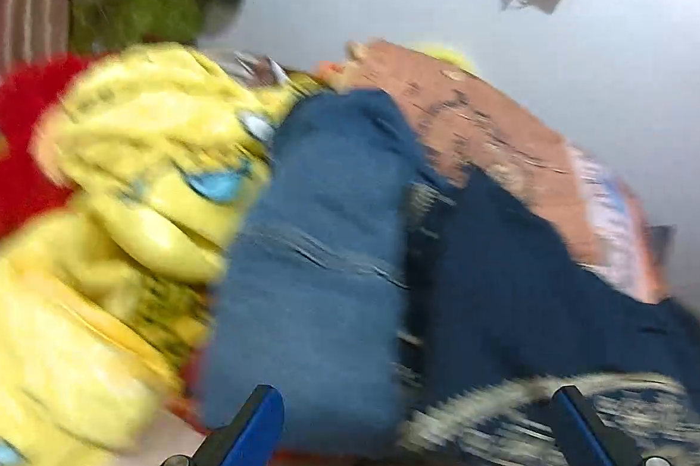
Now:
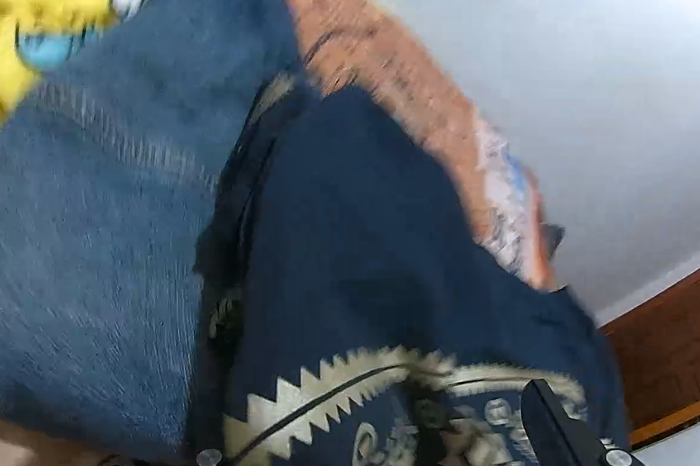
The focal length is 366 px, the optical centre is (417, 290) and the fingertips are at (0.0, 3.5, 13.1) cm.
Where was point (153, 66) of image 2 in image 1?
[332, 199]
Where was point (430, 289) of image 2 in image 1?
[553, 324]
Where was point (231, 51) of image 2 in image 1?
[380, 170]
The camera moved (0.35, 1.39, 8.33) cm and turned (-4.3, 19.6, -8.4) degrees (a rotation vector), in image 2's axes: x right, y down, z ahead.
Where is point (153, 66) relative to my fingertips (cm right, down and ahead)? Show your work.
In image 1: (332, 199)
Lens distortion: too large to triangulate
Depth ≈ 11.1 cm
Right of the camera ≈ -12.1 cm
Down from the camera ≈ -10.3 cm
Offset = (right, down, depth) − fingertips = (-12.1, -10.3, 11.1) − (0.0, 3.5, 13.1) = (-12.1, -13.8, -2.0) cm
Between the fingers? no
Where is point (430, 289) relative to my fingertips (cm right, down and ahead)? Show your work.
In image 1: (553, 324)
Lens distortion: too large to triangulate
Depth ≈ 15.4 cm
Right of the camera = (x − centre x) × depth ÷ focal length = (430 − 417) × 15.4 ÷ 366 = 0.5 cm
Down from the camera = (y − centre y) × depth ÷ focal length = (289 − 290) × 15.4 ÷ 366 = 0.0 cm
Offset = (right, down, depth) − fingertips = (0.5, 0.0, 15.4) − (0.0, 3.5, 13.1) = (0.5, -3.5, 2.3) cm
Between the fingers? no
